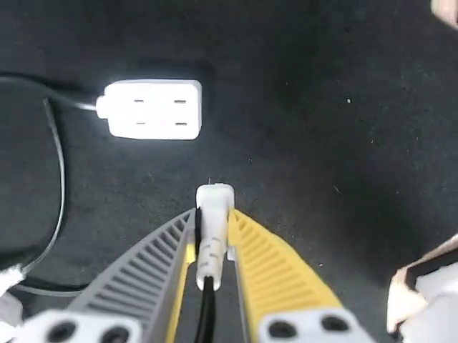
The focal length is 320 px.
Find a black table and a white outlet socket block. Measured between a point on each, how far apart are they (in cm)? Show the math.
Black table: pixel (343, 107), depth ≈ 18.6 cm
White outlet socket block: pixel (151, 108), depth ≈ 17.0 cm
Offset across the image ≈ 10.6 cm
Depth offset = 18.6 − 17.0 = 1.6 cm
Total distance = √(offset across the image² + depth offset²) = √(10.6² + 1.6²) = 10.7 cm
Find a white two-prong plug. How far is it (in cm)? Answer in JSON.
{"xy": [214, 232], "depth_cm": 12.1}
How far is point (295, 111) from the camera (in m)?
0.19
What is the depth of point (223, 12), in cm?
17.1
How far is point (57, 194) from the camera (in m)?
0.22
